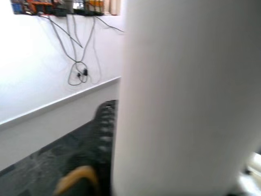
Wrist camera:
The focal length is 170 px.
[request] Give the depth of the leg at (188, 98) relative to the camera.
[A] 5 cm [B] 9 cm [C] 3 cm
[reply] A
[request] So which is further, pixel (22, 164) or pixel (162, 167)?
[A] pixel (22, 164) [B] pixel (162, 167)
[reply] A
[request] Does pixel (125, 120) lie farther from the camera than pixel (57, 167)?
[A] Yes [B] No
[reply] B
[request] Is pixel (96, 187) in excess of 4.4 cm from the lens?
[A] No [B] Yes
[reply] B
